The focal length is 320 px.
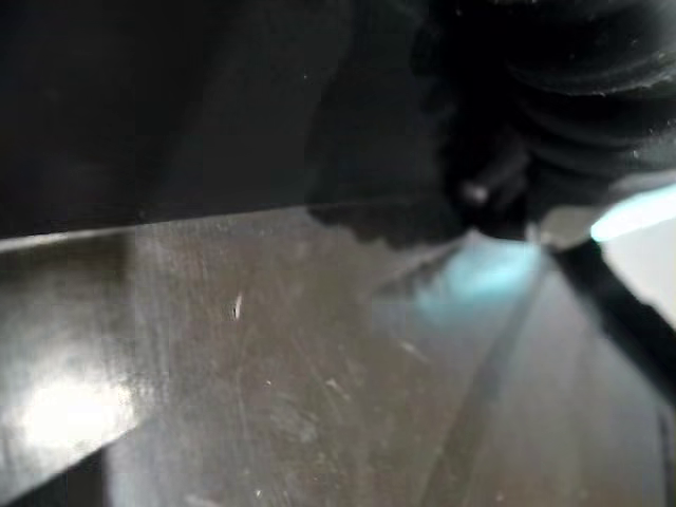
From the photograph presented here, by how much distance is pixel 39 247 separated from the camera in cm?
3.8

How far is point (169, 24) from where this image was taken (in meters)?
0.037

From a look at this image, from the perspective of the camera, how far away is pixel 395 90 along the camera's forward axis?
5.9 centimetres

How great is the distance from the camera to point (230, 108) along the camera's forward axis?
1.78 inches

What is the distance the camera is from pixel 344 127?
0.193 feet

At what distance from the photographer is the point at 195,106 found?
4.2cm

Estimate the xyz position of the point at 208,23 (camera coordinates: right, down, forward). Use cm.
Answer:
(-1.6, -2.8, 3.7)

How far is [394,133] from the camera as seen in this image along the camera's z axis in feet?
0.223

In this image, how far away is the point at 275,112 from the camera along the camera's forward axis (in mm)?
49

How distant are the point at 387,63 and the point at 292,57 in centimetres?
1.8

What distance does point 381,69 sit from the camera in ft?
0.178

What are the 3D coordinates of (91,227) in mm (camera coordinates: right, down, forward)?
(-34, -5, 43)

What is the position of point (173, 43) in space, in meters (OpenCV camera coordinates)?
(-0.020, -0.025, 0.036)
